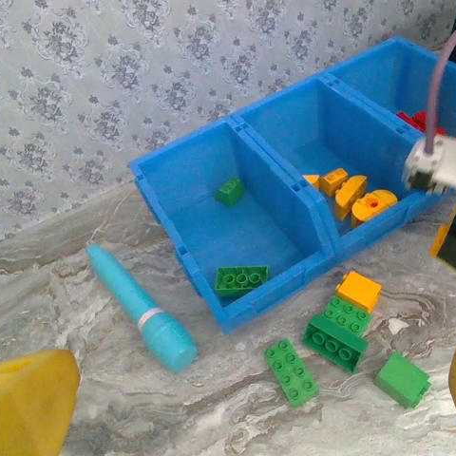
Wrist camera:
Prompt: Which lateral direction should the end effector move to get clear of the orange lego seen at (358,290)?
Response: left

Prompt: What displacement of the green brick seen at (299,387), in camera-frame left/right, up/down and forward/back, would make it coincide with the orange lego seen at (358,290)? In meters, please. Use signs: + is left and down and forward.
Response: [-0.071, -0.091, 0.043]

